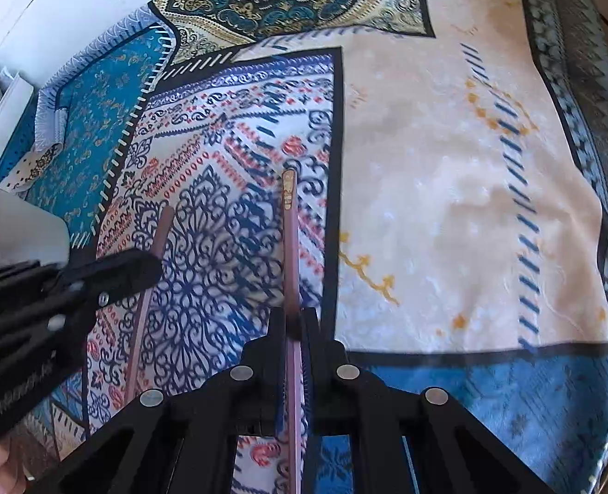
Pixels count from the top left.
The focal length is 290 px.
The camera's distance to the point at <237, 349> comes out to 13.4 cm.
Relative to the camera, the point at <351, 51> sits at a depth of 16.3 cm.
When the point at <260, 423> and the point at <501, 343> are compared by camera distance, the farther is the point at <501, 343>.
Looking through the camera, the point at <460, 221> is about 12.5 cm away.
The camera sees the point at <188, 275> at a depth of 15.0 cm.
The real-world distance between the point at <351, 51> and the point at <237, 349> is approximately 20.1 cm.
